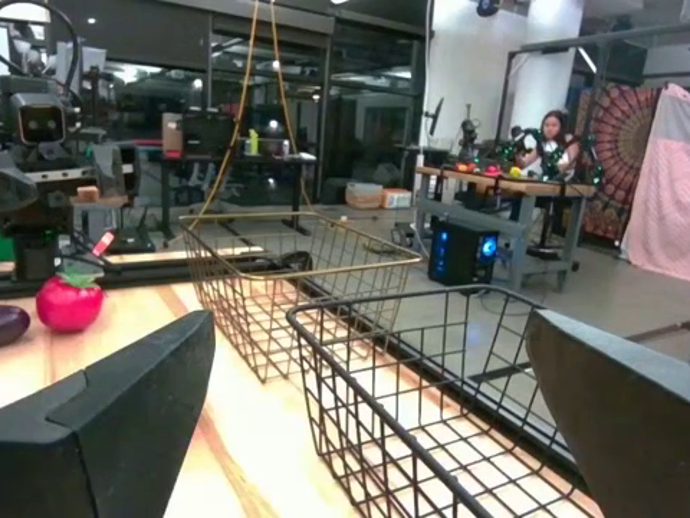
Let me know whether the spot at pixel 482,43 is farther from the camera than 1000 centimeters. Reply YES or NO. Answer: NO.
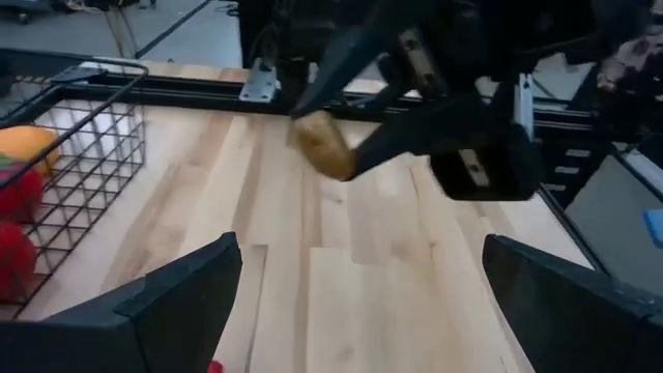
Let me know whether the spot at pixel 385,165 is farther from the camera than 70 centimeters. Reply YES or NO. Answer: NO.
